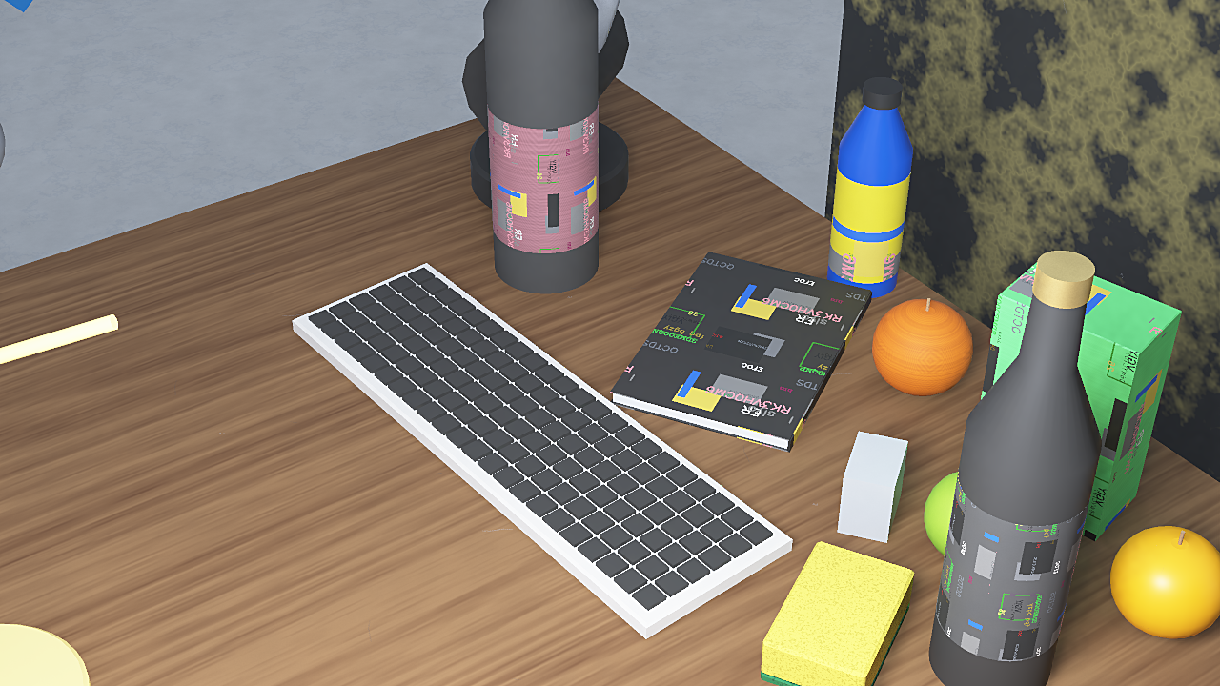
Quick one: how much further out is the book seen at 743,351 than the block seen at 872,487? In meters, please. Return JSON.
Answer:
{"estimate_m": 0.18}
Taking depth into account, what's the distance between the book seen at 743,351 and the point at 29,466? In meters, please. Return JSON.
Answer:
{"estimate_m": 0.54}
How far is the keyboard seen at 545,448 from me, looking through this camera? In meters, please. Return JSON.
Answer:
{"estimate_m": 1.22}
Which one is deeper in the image, the bottle seen at 1021,498 or the point at 474,141? Return JSON.
Answer:
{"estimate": "point at 474,141"}
Not the pixel distance, the real one: how far is the point at 1141,620 from the keyboard seen at 545,448? In meters, please. Return JSON.
Answer:
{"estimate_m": 0.42}
I want to know how far the point at 906,329 is from the camera. In meters, please. Return JSON.
Answer:
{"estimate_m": 1.26}
